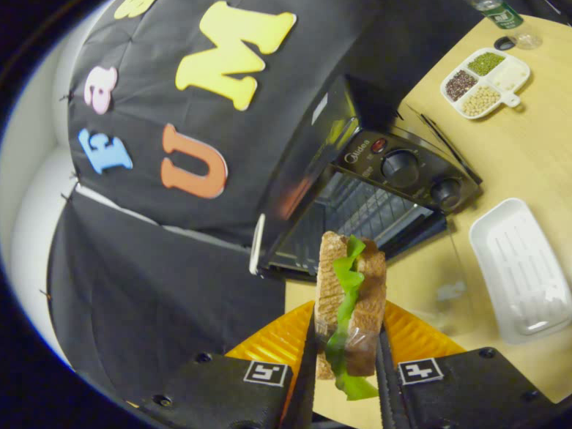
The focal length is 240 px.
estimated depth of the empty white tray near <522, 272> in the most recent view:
13.9 cm
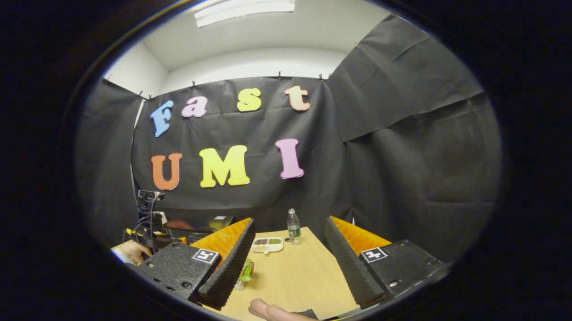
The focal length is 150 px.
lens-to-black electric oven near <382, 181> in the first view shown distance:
21.9 cm
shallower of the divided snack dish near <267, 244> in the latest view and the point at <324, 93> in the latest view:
the divided snack dish near <267, 244> in the latest view
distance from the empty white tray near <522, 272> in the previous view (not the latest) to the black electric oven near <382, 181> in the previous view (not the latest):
19.0 cm
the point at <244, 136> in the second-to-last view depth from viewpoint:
70.4 cm
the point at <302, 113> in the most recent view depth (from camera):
109.5 cm
